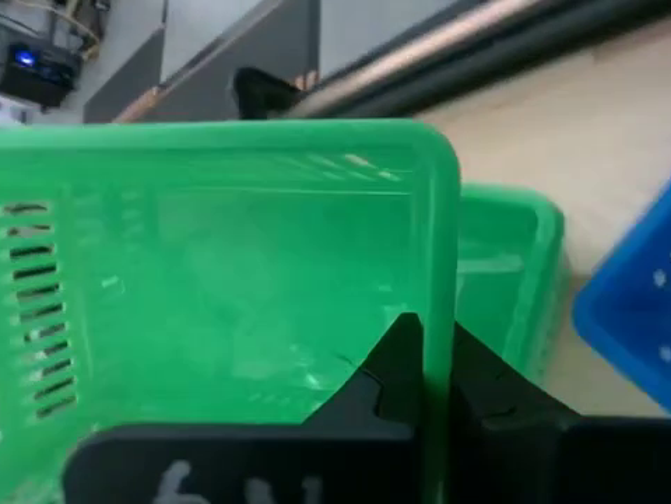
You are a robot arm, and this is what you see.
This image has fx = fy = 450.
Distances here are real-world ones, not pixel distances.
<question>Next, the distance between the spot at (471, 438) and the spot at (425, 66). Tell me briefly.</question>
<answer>About 0.215 m, straight-line.</answer>
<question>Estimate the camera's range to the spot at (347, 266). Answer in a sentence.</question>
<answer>It's roughly 0.165 m from the lens.</answer>
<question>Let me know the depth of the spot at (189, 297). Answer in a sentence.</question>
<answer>The depth is 0.185 m.</answer>
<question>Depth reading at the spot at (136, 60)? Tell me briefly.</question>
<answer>Around 3.021 m.</answer>
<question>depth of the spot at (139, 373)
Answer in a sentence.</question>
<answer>That's 0.194 m.</answer>
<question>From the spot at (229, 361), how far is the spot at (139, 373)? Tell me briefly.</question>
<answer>roughly 0.041 m</answer>
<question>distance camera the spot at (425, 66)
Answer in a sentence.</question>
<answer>It's roughly 0.235 m from the lens.</answer>
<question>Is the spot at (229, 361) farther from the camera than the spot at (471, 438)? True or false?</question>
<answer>true</answer>
